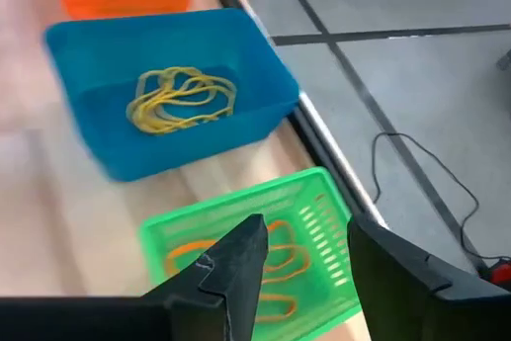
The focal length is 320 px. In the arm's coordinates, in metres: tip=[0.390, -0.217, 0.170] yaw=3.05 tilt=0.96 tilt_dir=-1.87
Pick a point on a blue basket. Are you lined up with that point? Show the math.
Blue basket: at (106, 50)
Where the gripper would land if it went straight down: (229, 313)
Error right in the image ≈ -0.138 m
Error up in the image ≈ 0.204 m
Image right, in the arm's axes = (cos(yaw), sin(yaw)) = (cos(3.05), sin(3.05)) = (-0.996, 0.091)
Image up, in the arm's axes = (-sin(yaw), cos(yaw)) = (-0.091, -0.996)
Move = error right * image right + error up * image up = -0.138 * (-0.996, 0.091) + 0.204 * (-0.091, -0.996) = (0.119, -0.216) m
Target = tip + move = (0.390, -0.217) + (0.119, -0.216) = (0.509, -0.433) m
Distance to move = sqrt(0.119^2 + (-0.216)^2) = 0.247 m
Lined up (within 0.02 m)? 0.247 >= 0.02, so no
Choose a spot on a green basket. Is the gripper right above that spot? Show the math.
Green basket: at (298, 199)
Where the gripper would land if it went straight down: (229, 313)
Error right in the image ≈ 0.050 m
Error up in the image ≈ 0.096 m
Image right, in the arm's axes = (cos(yaw), sin(yaw)) = (cos(3.05), sin(3.05)) = (-0.996, 0.091)
Image up, in the arm's axes = (-sin(yaw), cos(yaw)) = (-0.091, -0.996)
Move = error right * image right + error up * image up = 0.050 * (-0.996, 0.091) + 0.096 * (-0.091, -0.996) = (-0.059, -0.091) m
Target = tip + move = (0.390, -0.217) + (-0.059, -0.091) = (0.331, -0.308) m
Distance to move = sqrt((-0.059)^2 + (-0.091)^2) = 0.108 m
Lined up (within 0.02 m)? 0.108 >= 0.02, so no
